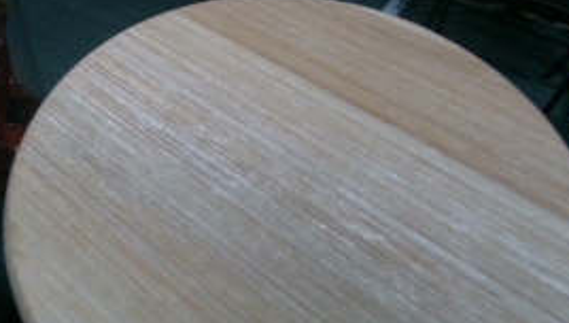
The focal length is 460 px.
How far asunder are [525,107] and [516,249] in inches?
1.15

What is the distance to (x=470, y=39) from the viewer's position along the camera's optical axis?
191.5cm

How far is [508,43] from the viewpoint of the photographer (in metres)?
1.933

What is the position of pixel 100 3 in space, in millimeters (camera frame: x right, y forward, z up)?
(-101, 243, 87)

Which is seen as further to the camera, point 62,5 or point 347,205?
point 62,5

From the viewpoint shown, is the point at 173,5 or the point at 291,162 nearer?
the point at 291,162

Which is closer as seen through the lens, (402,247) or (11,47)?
(402,247)

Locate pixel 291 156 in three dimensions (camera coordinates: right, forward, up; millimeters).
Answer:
(1, 76, 1)

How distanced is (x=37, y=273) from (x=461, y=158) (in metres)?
0.067

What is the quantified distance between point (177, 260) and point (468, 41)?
2030mm

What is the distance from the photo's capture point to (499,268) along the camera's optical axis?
0.069 m

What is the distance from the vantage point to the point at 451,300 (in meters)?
0.065

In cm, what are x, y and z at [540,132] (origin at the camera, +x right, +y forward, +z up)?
(4.2, 8.5, 0.5)

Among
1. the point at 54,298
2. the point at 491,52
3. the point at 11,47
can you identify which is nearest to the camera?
the point at 54,298

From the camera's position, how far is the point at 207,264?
6.3 cm

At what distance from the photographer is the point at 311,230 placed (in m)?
0.068

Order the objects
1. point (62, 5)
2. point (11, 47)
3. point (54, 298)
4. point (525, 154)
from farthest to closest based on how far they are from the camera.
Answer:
point (62, 5)
point (11, 47)
point (525, 154)
point (54, 298)

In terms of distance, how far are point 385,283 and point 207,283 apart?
0.080 feet

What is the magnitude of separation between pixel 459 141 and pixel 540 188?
0.53 inches

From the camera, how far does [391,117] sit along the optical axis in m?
0.083

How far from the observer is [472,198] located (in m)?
0.075

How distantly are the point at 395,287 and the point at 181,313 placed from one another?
0.096ft

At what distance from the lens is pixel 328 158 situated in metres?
0.076
